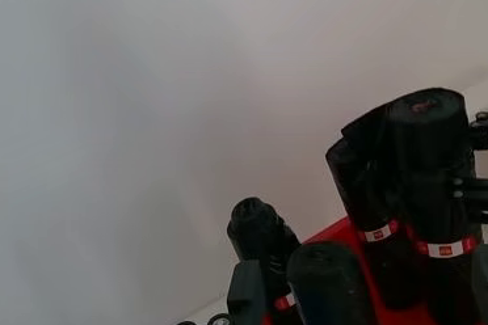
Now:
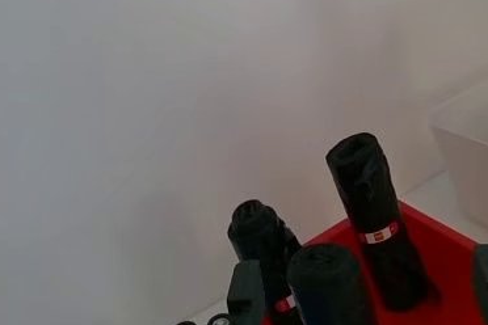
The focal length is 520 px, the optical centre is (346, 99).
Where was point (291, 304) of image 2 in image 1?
[291, 302]
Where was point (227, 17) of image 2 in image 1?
[227, 15]
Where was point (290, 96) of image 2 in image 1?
[290, 94]
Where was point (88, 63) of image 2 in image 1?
[87, 61]
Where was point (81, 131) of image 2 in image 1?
[80, 129]
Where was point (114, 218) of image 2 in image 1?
[113, 216]
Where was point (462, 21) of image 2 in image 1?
[462, 19]
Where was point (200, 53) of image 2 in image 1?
[199, 50]
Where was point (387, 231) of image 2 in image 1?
[387, 229]
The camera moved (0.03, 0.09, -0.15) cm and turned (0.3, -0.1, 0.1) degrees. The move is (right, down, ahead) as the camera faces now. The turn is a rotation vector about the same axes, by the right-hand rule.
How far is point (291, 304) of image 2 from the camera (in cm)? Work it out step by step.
Match in image 1: (291, 302)
Lens distortion: small
Corrected for the turn = (291, 302) rotated by (-0.3, 0.1, -0.1) degrees = (292, 305)
Parallax in x = 292 - 291 = 1 px, too small to triangulate
Estimated depth ≈ 37.0 cm
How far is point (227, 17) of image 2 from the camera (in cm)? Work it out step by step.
Match in image 1: (227, 15)
Lens distortion: small
Corrected for the turn = (227, 15) rotated by (-0.3, 0.1, -0.1) degrees = (228, 18)
Parallax in x = 228 - 227 = 1 px, too small to triangulate
Estimated depth ≈ 49.4 cm
